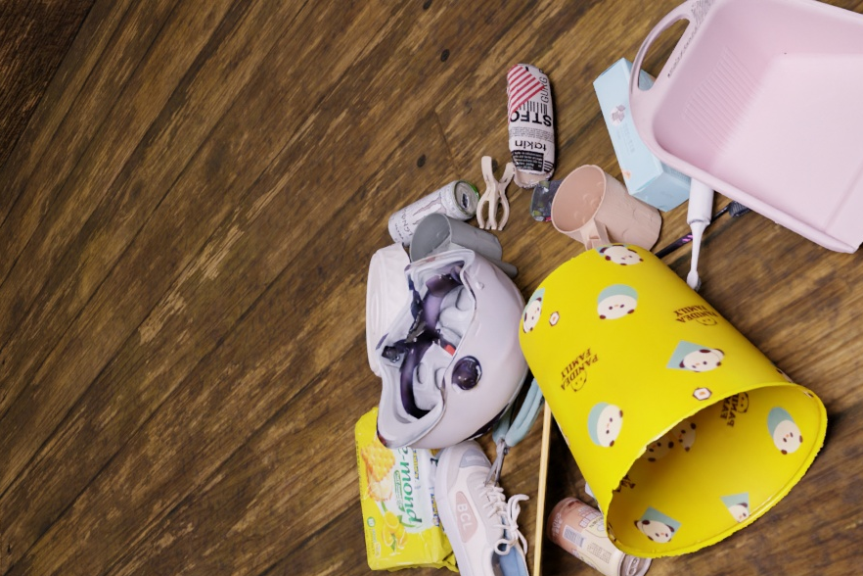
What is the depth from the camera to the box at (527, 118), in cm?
121.4
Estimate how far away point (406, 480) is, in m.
1.21
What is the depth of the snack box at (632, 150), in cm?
105.2
